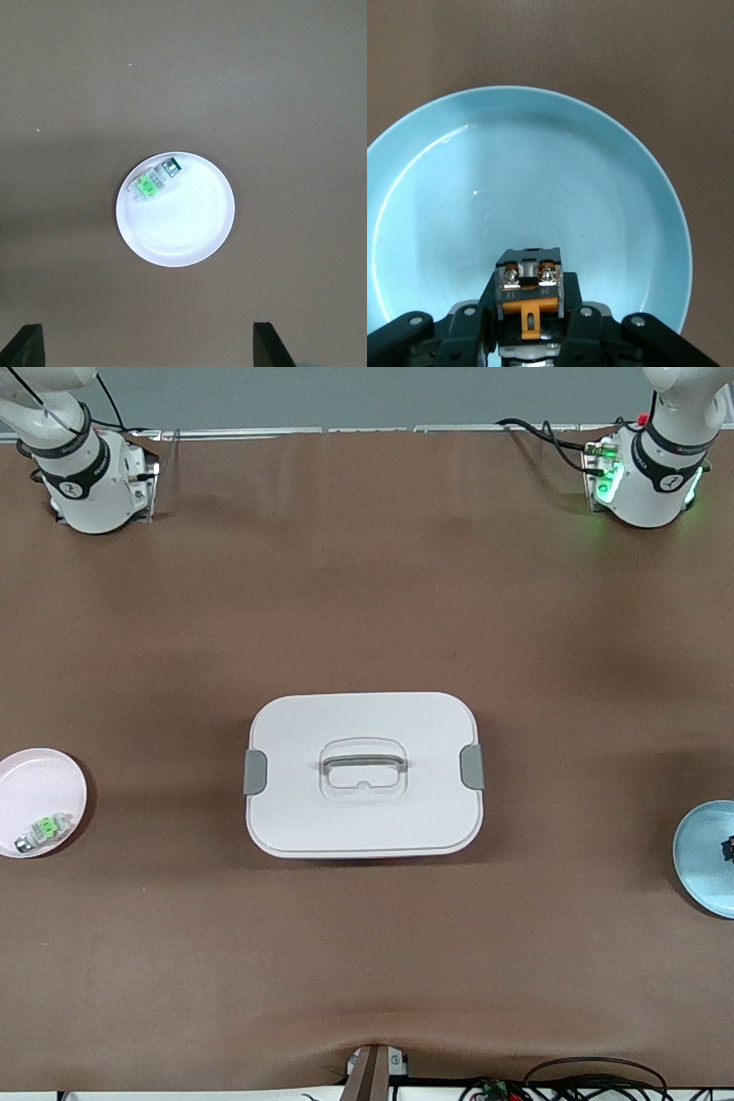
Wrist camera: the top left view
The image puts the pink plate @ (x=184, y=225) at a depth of 57.3 cm.
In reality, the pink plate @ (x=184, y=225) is 18.6 cm wide.
